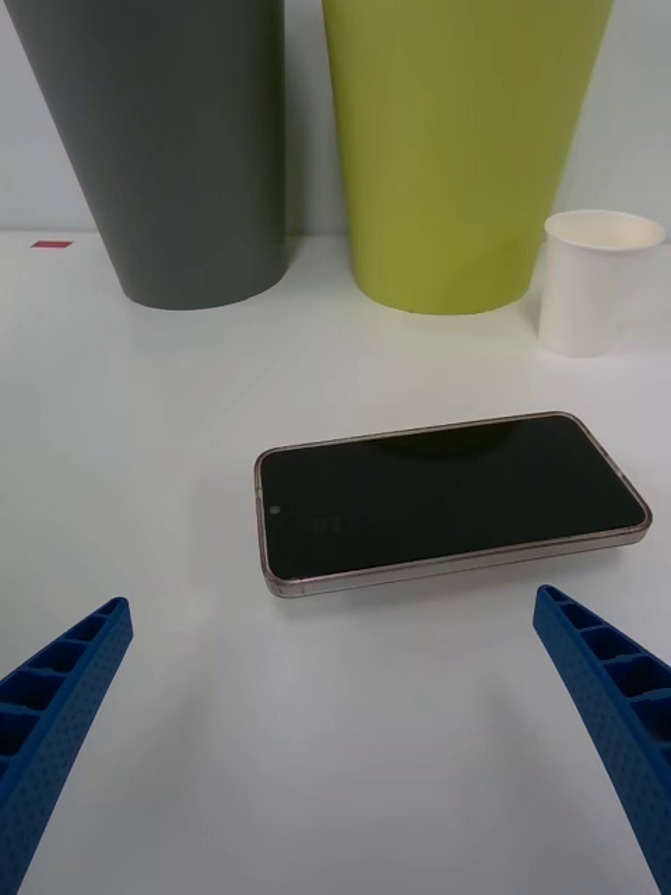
[request] Estimate, in the real 3D scene, the distance from the smartphone near x=366, y=511 to the white paper cup near x=587, y=269. In centimetres, please.
[reply] 22.4 cm.
[request] Tell me the distance from the viewpoint to the white paper cup. In centimetres, please.
[reply] 33.8 cm.
[request] Actual length of the smartphone, please. In centimetres, please.
[reply] 16.3 cm.
[request] Range to the gray bin? In centimetres, please.
[reply] 37.9 cm.
